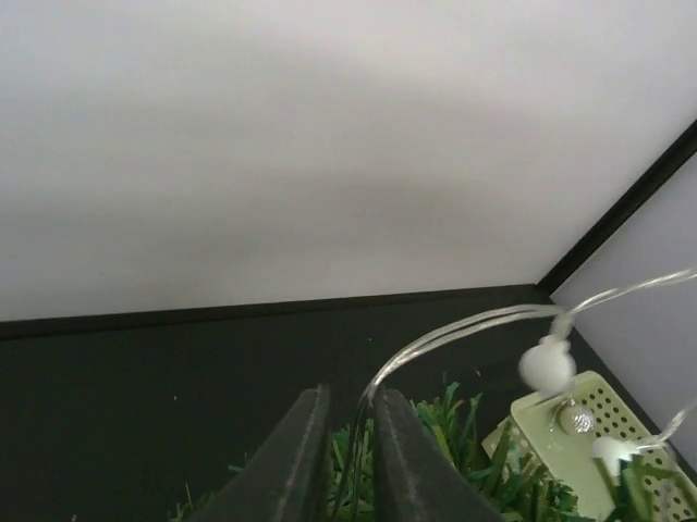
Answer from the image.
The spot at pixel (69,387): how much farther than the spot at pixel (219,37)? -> About 8.6 centimetres
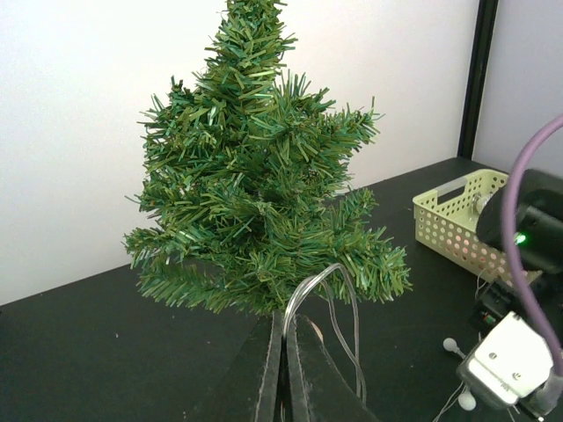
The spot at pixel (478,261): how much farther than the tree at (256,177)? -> About 24.3 centimetres
